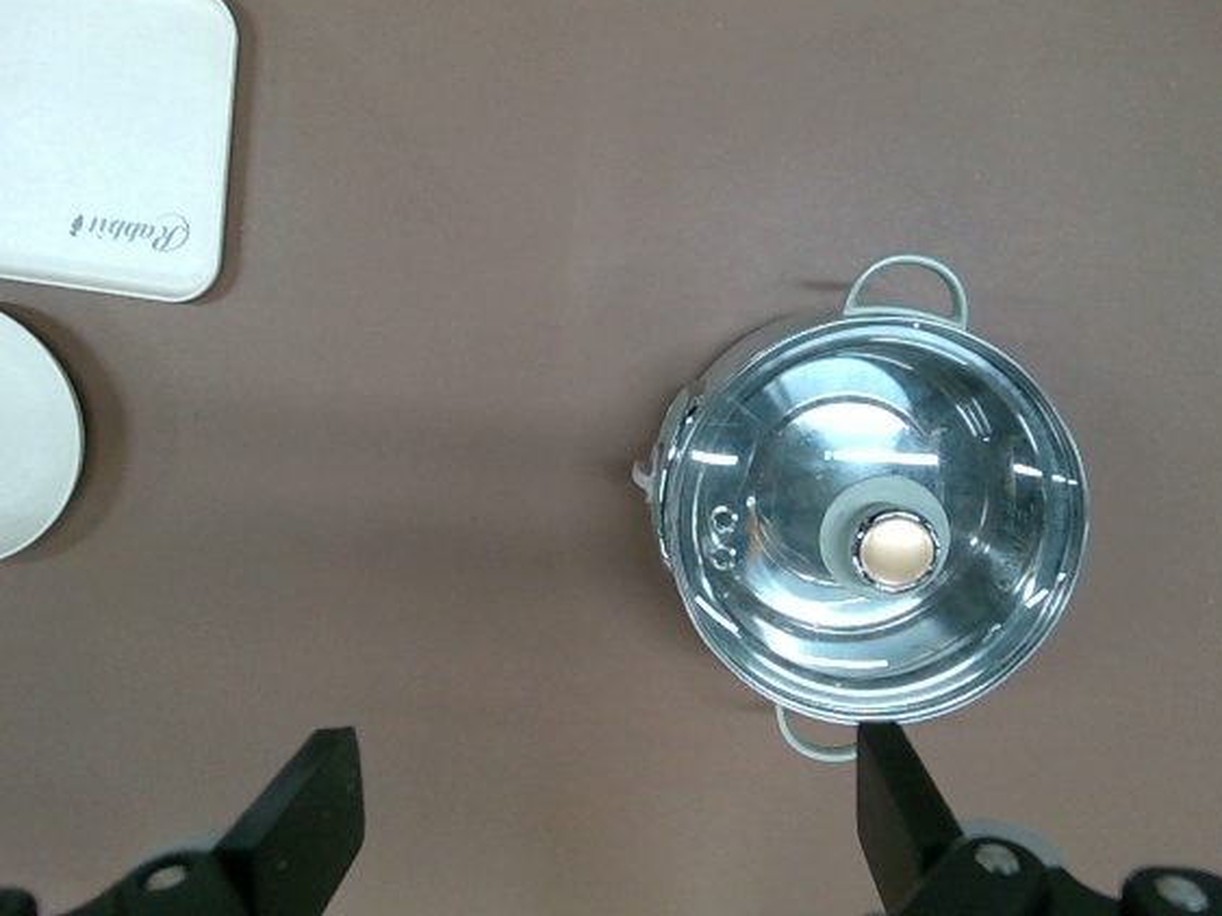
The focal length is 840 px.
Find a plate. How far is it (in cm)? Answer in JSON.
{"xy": [20, 402], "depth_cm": 61.8}
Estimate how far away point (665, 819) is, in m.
0.65
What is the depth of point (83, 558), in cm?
63.8
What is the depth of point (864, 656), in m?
0.54
